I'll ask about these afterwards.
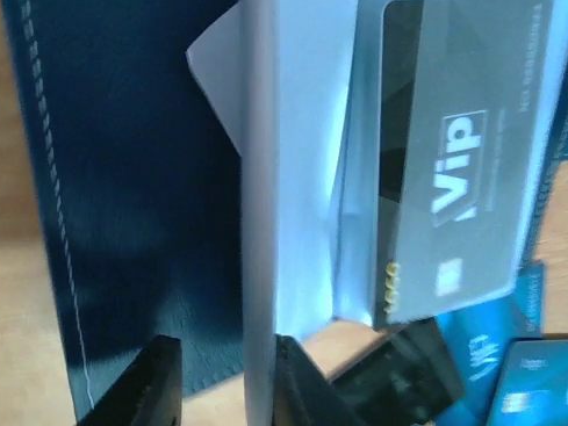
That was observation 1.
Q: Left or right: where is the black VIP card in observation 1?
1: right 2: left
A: 1
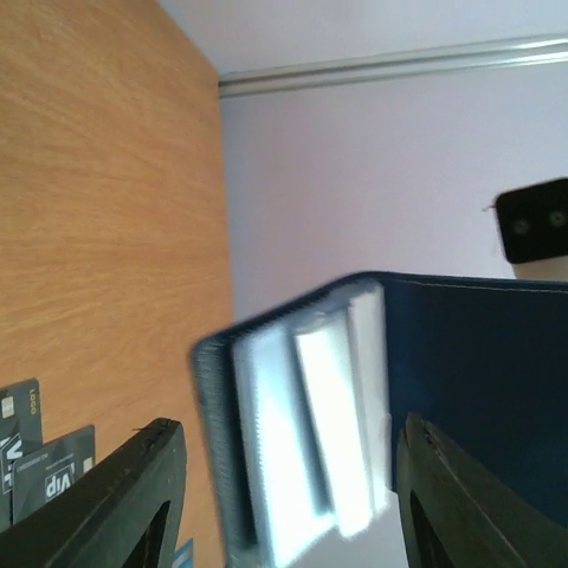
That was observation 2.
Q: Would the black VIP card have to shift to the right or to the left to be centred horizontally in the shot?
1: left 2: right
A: 2
